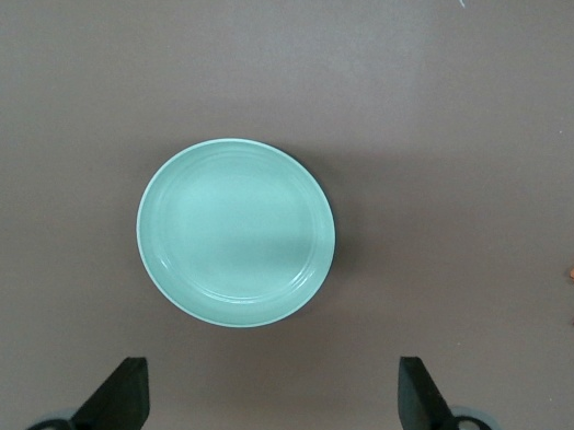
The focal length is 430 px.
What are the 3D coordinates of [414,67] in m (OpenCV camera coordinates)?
(0.121, -0.141, 0.395)

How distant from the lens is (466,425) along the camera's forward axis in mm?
104

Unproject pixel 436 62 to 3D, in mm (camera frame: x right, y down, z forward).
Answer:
(142, -144, 393)

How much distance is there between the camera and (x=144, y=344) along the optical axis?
0.492 meters

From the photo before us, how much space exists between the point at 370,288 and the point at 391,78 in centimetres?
21.9

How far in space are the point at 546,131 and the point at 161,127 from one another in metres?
0.380

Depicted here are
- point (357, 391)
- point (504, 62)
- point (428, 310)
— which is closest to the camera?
point (504, 62)

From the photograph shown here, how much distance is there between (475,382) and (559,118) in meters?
0.302

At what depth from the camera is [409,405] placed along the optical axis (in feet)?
0.444

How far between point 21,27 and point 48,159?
0.413ft

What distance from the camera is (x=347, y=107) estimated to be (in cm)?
40.9

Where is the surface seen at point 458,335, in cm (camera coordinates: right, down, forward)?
(19.1, 13.4, 46.8)

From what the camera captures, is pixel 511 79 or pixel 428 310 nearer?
pixel 511 79

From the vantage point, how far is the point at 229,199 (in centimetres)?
43.5

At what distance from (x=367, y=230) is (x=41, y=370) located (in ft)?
1.358

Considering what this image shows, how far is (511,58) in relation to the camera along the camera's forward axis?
0.388 metres

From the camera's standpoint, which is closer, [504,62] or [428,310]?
[504,62]

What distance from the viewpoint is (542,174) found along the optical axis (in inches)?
16.35

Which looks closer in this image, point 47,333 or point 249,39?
point 249,39

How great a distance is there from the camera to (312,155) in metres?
0.424

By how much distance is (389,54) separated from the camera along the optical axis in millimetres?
394

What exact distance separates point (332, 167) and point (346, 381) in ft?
0.818

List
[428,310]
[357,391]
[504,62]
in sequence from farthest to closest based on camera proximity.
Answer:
1. [357,391]
2. [428,310]
3. [504,62]
